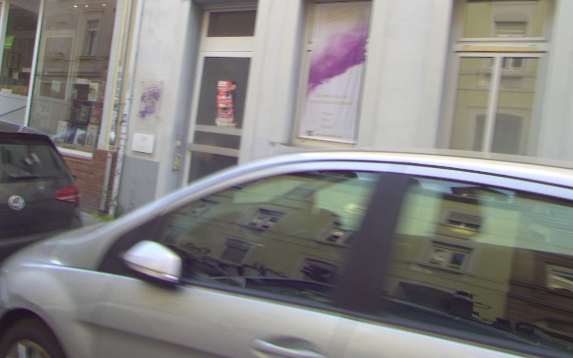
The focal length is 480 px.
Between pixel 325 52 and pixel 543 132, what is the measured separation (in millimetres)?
2594

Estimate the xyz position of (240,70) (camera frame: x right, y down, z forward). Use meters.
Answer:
(-0.65, -1.48, 6.67)

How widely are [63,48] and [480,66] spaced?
27002 mm

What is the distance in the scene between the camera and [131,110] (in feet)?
23.7

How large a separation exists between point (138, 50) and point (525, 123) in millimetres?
5398

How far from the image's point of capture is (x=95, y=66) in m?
14.6

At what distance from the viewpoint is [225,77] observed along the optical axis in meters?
6.83

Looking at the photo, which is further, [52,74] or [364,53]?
[52,74]

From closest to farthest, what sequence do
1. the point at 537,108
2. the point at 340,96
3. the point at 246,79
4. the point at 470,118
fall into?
1. the point at 537,108
2. the point at 470,118
3. the point at 340,96
4. the point at 246,79

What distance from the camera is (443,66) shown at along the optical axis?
5105mm

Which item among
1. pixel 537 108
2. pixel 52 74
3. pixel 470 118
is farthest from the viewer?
pixel 52 74

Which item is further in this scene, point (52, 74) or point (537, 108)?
point (52, 74)

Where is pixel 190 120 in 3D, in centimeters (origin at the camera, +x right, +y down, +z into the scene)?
(-144, -85, 706)

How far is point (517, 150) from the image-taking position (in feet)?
16.9

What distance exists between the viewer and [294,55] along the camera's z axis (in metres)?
5.93

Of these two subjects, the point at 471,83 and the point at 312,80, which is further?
the point at 312,80

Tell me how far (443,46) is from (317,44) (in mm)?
1635

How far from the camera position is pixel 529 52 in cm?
500

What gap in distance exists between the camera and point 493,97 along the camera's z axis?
17.0 ft

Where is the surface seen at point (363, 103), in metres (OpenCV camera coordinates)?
(0.92, -0.88, 5.76)

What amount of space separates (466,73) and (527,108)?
0.75m

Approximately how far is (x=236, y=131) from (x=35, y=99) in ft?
15.0

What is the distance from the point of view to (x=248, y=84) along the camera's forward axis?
21.9 feet
